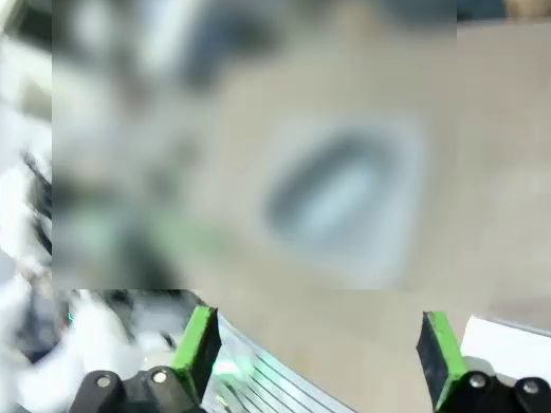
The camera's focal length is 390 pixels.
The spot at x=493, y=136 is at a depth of 0.437 metres.
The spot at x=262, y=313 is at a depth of 0.825 metres.
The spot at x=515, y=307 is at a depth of 0.380 metres.
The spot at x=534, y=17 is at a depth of 0.388 metres.
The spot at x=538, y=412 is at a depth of 0.071 metres.
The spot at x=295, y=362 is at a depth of 0.700 metres.
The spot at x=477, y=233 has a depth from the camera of 0.440 metres.
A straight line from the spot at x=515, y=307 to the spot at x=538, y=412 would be 0.382 metres long.
